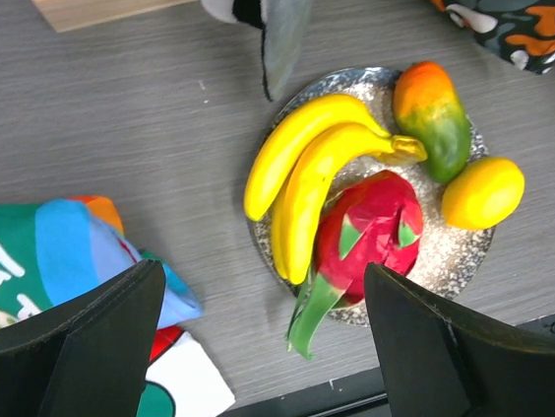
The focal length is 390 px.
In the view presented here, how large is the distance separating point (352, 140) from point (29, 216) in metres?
0.27

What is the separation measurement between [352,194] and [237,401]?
0.788ft

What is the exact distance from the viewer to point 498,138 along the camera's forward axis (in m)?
0.46

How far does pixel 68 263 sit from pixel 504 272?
45.4 cm

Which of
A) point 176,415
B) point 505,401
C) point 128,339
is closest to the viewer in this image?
point 505,401

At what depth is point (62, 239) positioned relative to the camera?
0.937 ft

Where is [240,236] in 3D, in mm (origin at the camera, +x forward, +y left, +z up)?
(397, 38, -29)

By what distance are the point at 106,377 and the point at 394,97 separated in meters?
0.38

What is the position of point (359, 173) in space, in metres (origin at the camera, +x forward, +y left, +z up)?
(0.414, -0.087, 0.037)

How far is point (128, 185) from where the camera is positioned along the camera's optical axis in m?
0.38

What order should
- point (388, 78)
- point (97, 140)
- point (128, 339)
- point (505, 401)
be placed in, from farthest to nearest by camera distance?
point (388, 78) > point (97, 140) > point (128, 339) > point (505, 401)

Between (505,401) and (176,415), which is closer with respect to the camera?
(505,401)

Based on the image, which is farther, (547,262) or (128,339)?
(547,262)

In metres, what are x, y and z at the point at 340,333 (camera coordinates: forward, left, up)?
(0.411, -0.068, -0.134)

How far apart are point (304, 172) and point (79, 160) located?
0.728 feet

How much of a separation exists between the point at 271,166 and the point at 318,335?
0.19 metres

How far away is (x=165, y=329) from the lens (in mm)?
362

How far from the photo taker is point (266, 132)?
40.8cm

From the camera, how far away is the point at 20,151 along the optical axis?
1.200 ft

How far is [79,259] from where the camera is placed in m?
0.29

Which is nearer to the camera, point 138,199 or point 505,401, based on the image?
point 505,401

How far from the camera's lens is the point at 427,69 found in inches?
15.01

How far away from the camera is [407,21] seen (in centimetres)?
44.3
